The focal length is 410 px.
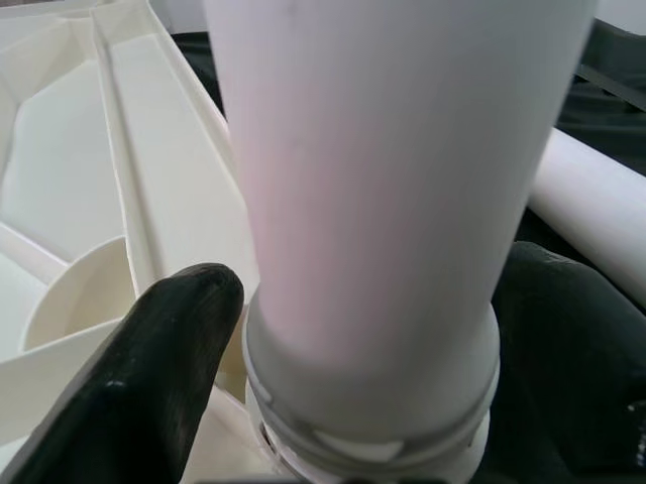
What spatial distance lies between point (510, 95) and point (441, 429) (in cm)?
5.0

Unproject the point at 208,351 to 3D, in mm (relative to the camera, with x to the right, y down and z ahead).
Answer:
(-22, 21, 77)

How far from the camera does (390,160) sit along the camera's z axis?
36 mm

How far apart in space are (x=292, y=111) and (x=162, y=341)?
0.05m

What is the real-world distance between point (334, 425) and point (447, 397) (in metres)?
0.02

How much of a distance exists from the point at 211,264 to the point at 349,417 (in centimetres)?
5.4

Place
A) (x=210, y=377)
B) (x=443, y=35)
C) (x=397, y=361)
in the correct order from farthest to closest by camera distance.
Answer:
(x=210, y=377) → (x=397, y=361) → (x=443, y=35)

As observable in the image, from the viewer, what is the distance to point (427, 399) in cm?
6.1

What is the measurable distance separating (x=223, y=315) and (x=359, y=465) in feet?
0.13

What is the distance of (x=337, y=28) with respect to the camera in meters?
0.03

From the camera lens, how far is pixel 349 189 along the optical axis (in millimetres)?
38

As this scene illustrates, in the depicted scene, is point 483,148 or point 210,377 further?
point 210,377

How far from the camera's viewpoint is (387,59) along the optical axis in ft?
0.10

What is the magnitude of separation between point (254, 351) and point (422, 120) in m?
0.05

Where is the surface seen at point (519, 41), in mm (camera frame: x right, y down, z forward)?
(15, -15, 31)

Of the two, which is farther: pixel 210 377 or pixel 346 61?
pixel 210 377

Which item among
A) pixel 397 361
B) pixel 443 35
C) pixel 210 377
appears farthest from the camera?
pixel 210 377

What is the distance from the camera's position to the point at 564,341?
68mm

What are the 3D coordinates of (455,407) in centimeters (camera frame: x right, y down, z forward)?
(2.0, 2.6, 6.3)

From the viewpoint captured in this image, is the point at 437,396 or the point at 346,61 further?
the point at 437,396

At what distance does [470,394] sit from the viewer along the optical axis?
6.4 cm

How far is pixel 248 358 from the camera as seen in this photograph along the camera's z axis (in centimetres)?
6.8

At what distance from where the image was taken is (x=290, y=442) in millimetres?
67
